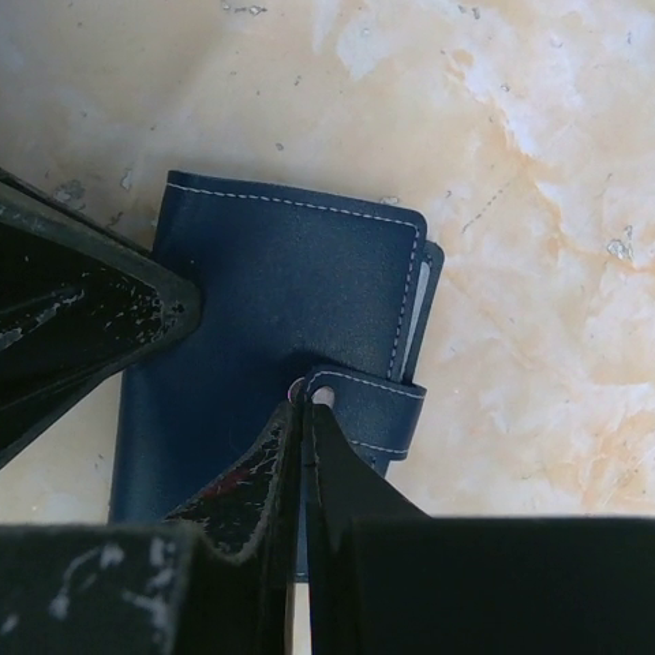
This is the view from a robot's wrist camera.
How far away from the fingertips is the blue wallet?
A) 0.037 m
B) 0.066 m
A)
